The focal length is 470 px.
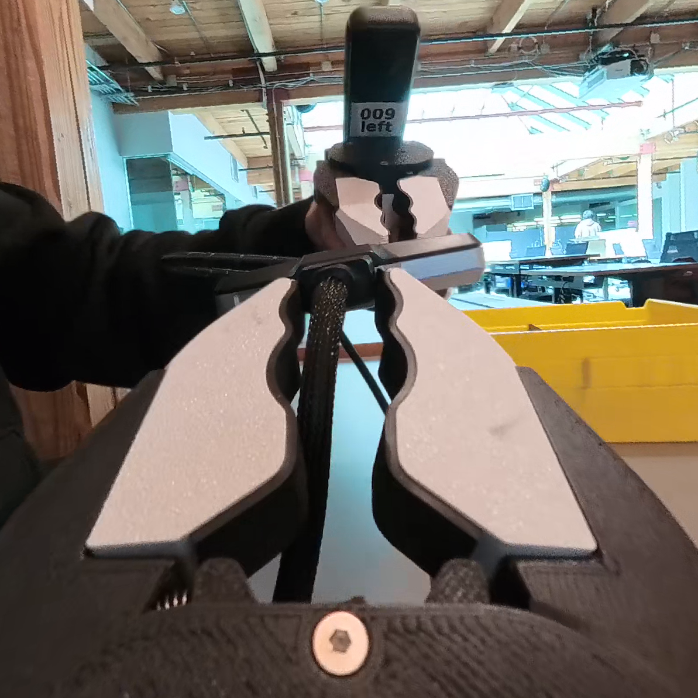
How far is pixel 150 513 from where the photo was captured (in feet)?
0.22

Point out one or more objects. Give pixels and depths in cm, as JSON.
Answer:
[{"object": "yellow bin", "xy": [630, 373], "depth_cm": 39.5}, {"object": "switch", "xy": [423, 261], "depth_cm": 16.3}]

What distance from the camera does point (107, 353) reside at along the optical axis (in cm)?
41.2

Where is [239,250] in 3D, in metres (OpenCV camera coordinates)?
(-0.094, -0.085, 0.393)

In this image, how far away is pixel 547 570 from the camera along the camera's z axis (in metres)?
0.06

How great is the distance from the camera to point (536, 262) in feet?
14.68

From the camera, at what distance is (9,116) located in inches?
29.86

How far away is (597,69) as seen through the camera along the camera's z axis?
480.6cm

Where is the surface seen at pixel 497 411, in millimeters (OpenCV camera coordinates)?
(26, 11, 86)

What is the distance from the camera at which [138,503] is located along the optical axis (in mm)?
69

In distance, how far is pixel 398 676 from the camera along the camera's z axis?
5.0cm

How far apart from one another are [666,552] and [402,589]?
0.21 m
